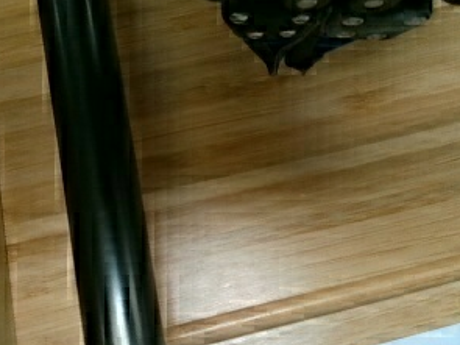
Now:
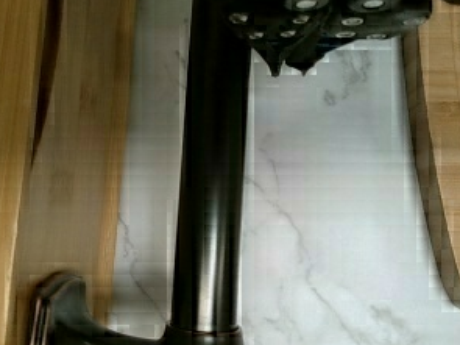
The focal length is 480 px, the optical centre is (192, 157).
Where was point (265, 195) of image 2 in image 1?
out of view
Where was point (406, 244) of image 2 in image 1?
out of view
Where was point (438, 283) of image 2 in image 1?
out of view
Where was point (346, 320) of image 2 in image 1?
out of view
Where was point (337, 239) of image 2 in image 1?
out of view
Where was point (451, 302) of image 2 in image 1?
out of view
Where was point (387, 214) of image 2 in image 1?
out of view
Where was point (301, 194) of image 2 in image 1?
out of view
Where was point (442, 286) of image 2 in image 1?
out of view
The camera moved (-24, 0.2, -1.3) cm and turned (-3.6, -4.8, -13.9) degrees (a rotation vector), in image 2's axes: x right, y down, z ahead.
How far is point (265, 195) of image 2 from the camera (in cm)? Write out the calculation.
Same point in image 1: out of view, so can't triangulate
Depth: about 23.6 cm
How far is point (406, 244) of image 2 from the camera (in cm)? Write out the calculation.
Same point in image 1: out of view, so can't triangulate
Depth: about 23.1 cm
